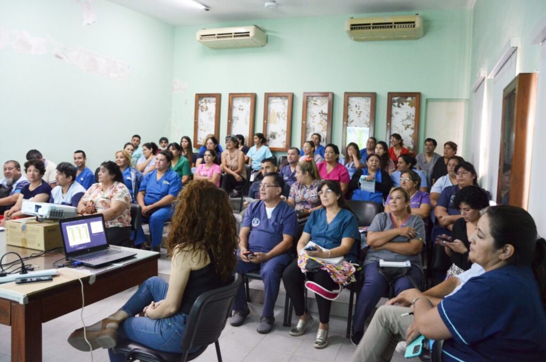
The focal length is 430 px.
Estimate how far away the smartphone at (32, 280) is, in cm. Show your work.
Opposite edges: (15, 281), (53, 277)
True size across the view ≈ 16.6 cm
Size in the image = √((53 − 15)² + (281 − 277)²) = 38 px
Distance from the camera = focal length × true size ÷ size in the image = 430 × 16.6 ÷ 38 = 187.8 cm
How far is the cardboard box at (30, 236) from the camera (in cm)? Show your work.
Opposite edges: (5, 234), (61, 234)
True size across the view ≈ 32.8 cm
Size in the image = 61 − 5 = 56 px
Distance from the camera = focal length × true size ÷ size in the image = 430 × 32.8 ÷ 56 = 251.9 cm
